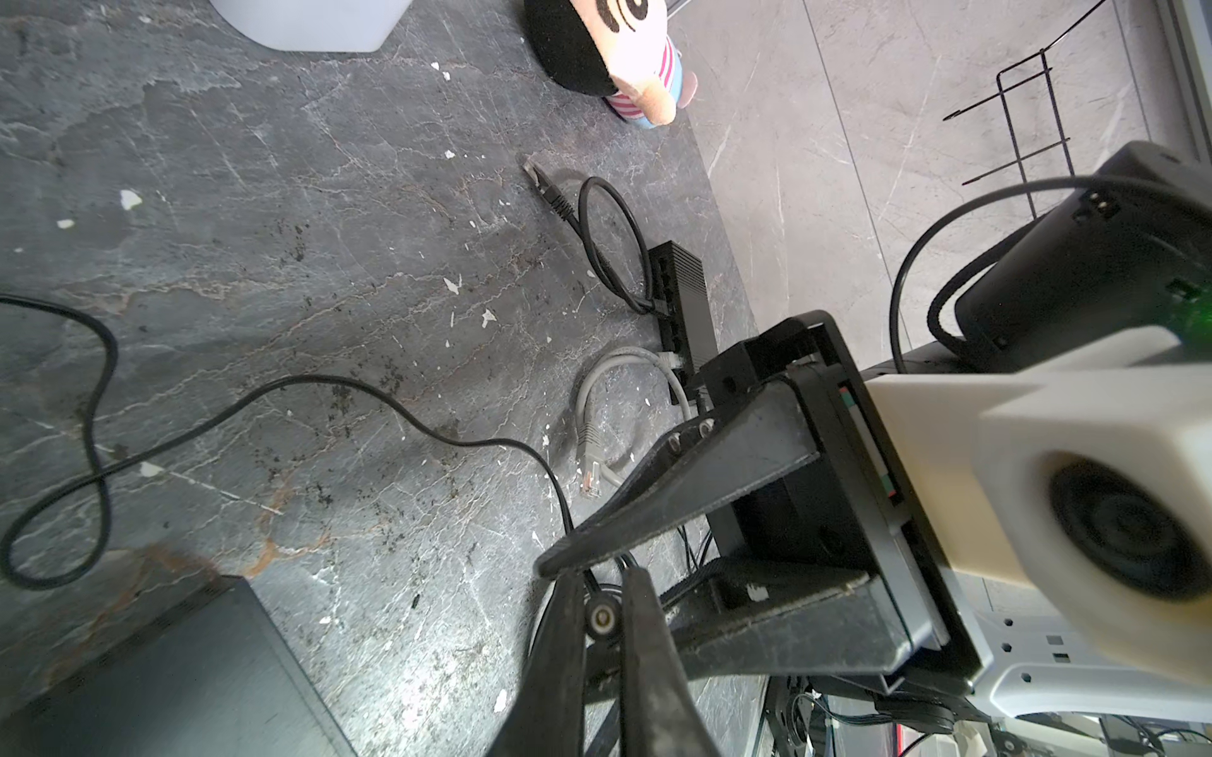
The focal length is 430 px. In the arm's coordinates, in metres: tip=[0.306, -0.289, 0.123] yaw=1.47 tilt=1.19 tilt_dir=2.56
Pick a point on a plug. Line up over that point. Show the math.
Plug: pixel (601, 618)
Where the gripper would land: (373, 606)
Offset right in the image ≈ -0.010 m (measured in the arm's xy plane; from this camera angle, the point appears right of the landing spot)
Offset up in the image ≈ -0.002 m
Image right, in the arm's axes = (cos(yaw), sin(yaw)) = (cos(1.47), sin(1.47)) = (0.101, 0.995)
Image up, in the arm's axes = (-sin(yaw), cos(yaw)) = (-0.995, 0.101)
Move = offset right × image right + offset up × image up = -0.010 × (0.101, 0.995) + (-0.002) × (-0.995, 0.101) = (0.001, -0.010) m
Goal = tip + move = (0.306, -0.289) + (0.001, -0.010) = (0.307, -0.299) m
Length of the move = √(0.001² + (-0.010)²) = 0.010 m
Lined up already (within 0.02 m)? 0.010 < 0.02, so yes
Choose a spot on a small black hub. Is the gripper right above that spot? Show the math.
Small black hub: pixel (682, 308)
Where the gripper would land: (373, 606)
Offset right in the image ≈ 0.200 m
Offset up in the image ≈ 0.215 m
Image right, in the arm's axes = (cos(yaw), sin(yaw)) = (cos(1.47), sin(1.47)) = (0.101, 0.995)
Image up, in the arm's axes = (-sin(yaw), cos(yaw)) = (-0.995, 0.101)
Move = offset right × image right + offset up × image up = 0.200 × (0.101, 0.995) + 0.215 × (-0.995, 0.101) = (-0.194, 0.221) m
Goal = tip + move = (0.306, -0.289) + (-0.194, 0.221) = (0.112, -0.068) m
Length of the move = √((-0.194)² + 0.221²) = 0.294 m
Lined up (within 0.02 m)? 0.294 ≥ 0.02, so no
